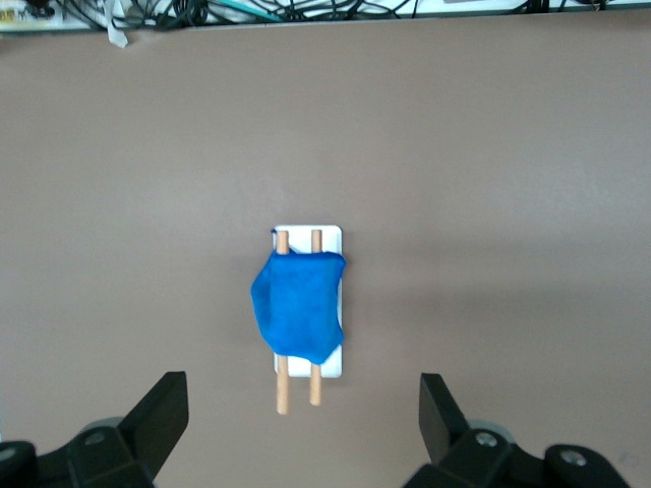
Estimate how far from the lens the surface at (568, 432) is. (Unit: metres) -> Around 0.62 m
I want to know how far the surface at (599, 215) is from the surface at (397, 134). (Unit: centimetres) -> Around 33 cm
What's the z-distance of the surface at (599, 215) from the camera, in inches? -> Around 23 in
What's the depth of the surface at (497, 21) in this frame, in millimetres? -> Around 591 mm
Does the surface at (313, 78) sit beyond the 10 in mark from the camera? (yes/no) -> Yes
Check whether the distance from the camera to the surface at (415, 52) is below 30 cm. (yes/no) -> No
